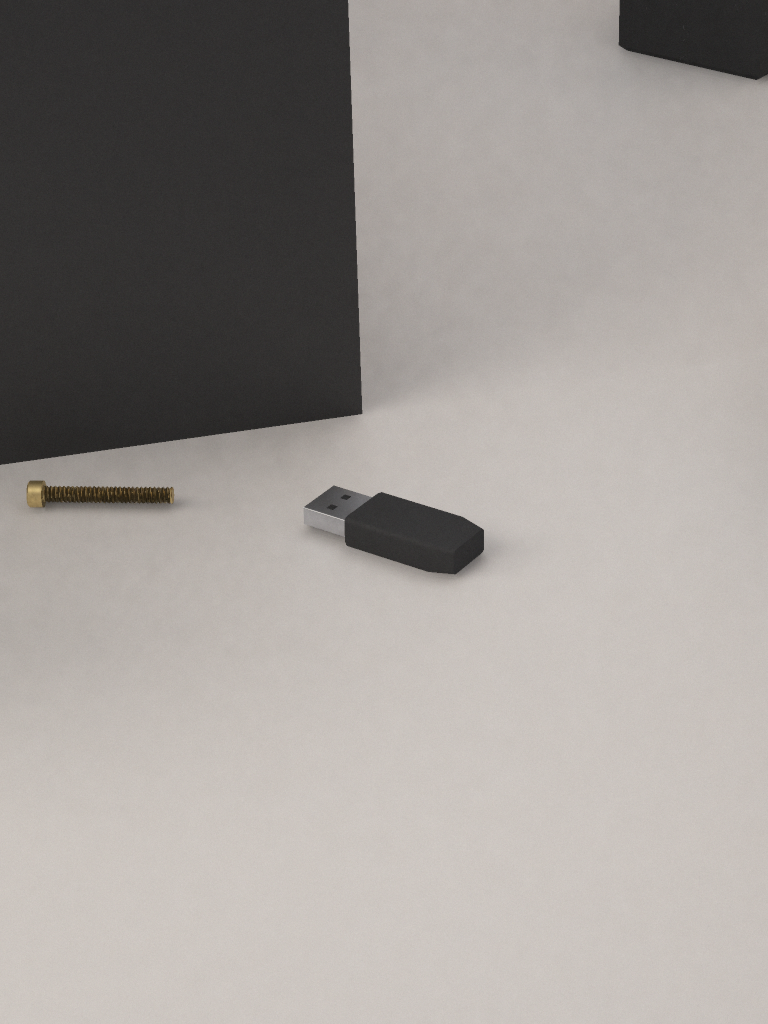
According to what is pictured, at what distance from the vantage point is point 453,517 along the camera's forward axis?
0.566m

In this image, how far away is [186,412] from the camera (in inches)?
24.19

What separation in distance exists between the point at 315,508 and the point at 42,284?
8.2 centimetres

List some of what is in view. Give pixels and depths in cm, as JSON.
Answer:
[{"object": "bolt", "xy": [94, 494], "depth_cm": 58.7}]

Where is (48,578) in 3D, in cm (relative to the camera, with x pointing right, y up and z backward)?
(-7.3, -1.4, -56.3)

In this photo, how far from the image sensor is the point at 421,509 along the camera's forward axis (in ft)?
1.869

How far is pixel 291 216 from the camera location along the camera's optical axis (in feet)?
1.959

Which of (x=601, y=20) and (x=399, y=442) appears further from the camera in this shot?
(x=601, y=20)

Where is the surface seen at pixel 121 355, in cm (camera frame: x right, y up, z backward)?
(-6.1, 3.6, -60.3)

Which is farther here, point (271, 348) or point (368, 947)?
point (271, 348)

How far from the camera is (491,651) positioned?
1.747 feet

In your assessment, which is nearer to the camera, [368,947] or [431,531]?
[368,947]

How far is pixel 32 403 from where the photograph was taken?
0.603 metres

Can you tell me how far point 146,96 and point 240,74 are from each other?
0.85 inches

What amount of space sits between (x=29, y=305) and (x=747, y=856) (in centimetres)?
22.0

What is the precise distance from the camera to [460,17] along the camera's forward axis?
0.880 meters

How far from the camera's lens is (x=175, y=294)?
599mm

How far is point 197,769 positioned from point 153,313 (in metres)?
0.140
